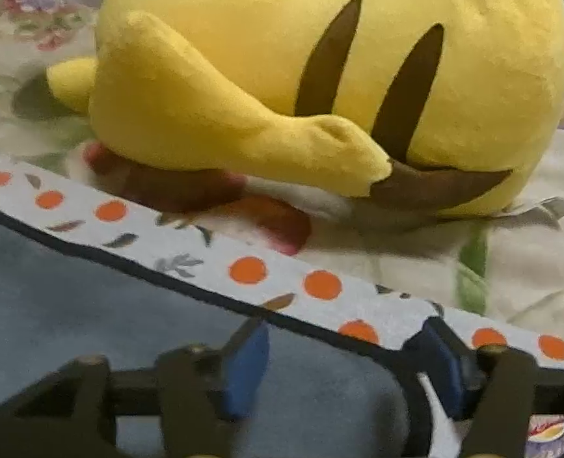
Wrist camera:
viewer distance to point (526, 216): 36.9 centimetres
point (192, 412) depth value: 7.4 centimetres
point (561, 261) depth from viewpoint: 32.6 centimetres
